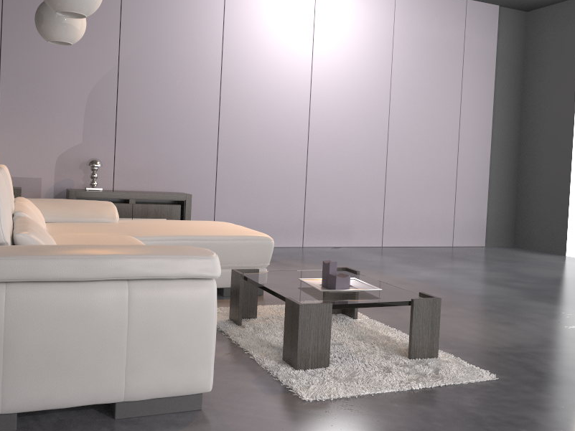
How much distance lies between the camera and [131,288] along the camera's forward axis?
6.69ft

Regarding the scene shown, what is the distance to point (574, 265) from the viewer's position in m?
6.44

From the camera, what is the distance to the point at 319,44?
6783 mm

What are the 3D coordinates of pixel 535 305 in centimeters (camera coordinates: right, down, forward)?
(167, 61, 423)

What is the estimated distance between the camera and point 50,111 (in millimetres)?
5827

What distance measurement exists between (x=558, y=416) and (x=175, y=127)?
15.7 ft

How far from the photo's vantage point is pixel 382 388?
2.42 metres

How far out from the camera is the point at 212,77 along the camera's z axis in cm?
637

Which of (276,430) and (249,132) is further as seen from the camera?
(249,132)

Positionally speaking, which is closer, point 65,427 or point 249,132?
point 65,427

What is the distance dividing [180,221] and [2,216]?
249 cm

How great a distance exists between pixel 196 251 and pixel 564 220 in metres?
6.24

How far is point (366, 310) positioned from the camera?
387 cm

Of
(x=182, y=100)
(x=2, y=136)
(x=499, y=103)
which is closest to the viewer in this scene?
(x=2, y=136)

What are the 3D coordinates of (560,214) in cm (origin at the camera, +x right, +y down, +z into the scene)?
(321, -2, 736)

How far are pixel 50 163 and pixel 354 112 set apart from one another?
10.5 ft

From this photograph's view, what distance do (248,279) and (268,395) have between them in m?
0.95

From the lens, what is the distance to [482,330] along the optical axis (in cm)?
347

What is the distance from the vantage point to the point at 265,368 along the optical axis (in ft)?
8.71

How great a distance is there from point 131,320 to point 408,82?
585cm

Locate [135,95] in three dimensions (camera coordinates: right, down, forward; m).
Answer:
(-1.45, -1.15, 6.10)

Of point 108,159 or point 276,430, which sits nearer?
point 276,430

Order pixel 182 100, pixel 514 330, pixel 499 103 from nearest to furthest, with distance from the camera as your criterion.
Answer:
1. pixel 514 330
2. pixel 182 100
3. pixel 499 103
